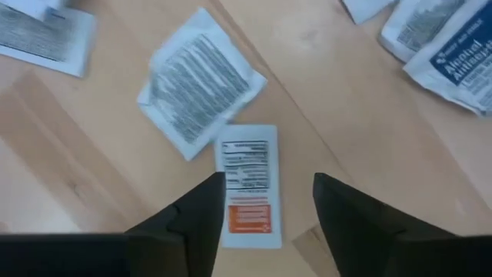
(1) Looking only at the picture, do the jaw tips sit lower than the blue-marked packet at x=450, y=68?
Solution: yes
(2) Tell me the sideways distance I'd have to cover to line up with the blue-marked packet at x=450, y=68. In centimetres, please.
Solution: right 7.7
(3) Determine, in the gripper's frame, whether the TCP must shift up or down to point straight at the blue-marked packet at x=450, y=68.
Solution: up
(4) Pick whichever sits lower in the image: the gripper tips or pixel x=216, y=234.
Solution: pixel x=216, y=234
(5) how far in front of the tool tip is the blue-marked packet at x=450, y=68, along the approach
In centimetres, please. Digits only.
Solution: 1.5
